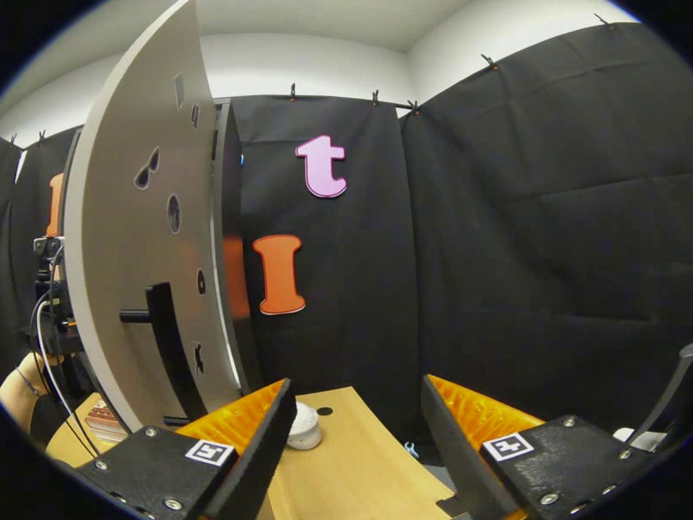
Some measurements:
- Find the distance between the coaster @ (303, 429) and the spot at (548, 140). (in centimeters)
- 47.8 centimeters
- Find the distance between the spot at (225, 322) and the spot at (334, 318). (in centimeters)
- 27.7 centimeters
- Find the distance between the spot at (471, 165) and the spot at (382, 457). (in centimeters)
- 47.4 centimeters
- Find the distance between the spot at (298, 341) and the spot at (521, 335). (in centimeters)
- 34.4 centimeters
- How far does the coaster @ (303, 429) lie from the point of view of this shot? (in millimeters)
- 246 millimeters
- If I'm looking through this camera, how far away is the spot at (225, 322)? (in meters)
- 0.190 meters
